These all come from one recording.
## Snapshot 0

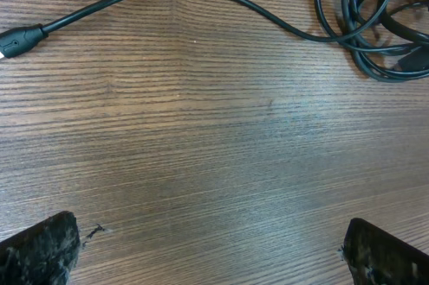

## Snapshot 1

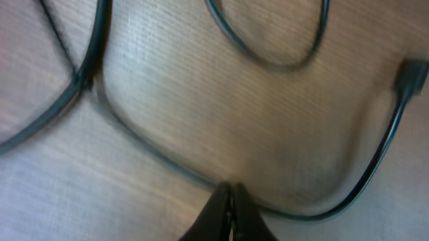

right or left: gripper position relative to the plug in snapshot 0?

Right.

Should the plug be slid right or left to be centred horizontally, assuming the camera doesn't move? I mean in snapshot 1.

Left.

